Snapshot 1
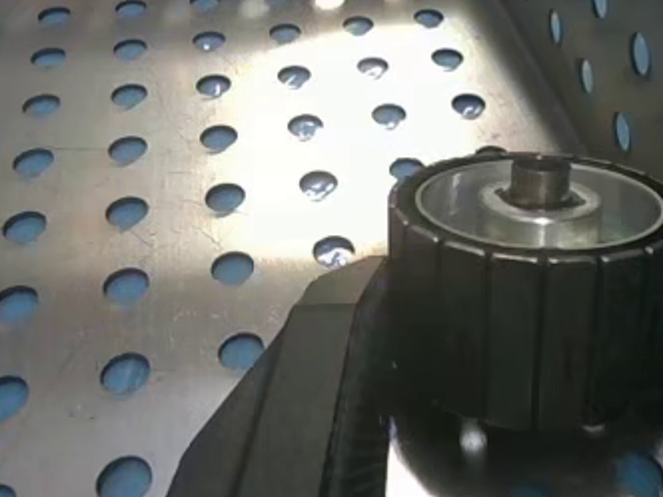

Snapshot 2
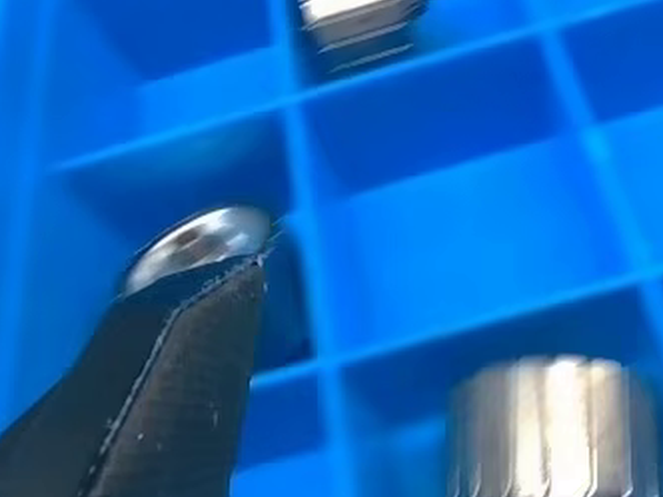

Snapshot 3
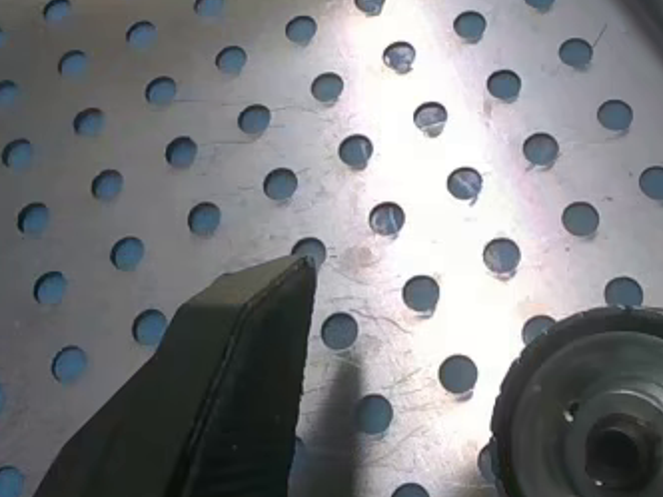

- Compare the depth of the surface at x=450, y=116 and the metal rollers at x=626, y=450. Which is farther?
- The surface at x=450, y=116.
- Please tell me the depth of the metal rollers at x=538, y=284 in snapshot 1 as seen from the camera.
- 0.087 m.
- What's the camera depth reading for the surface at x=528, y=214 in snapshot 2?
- 0.162 m.
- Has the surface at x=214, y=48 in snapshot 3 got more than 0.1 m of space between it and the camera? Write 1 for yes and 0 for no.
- 1
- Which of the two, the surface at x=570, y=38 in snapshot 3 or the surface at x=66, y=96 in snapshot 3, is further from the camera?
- The surface at x=66, y=96 in snapshot 3.
